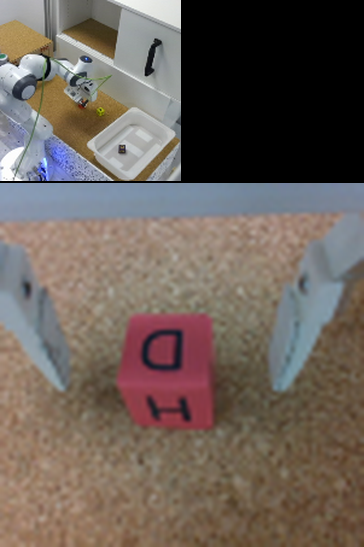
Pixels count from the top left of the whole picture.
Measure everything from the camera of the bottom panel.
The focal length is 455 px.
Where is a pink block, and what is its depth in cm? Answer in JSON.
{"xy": [166, 375], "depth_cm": 16.7}
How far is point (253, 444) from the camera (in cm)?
18.7
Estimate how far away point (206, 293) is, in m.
0.234
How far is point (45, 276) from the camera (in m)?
0.250
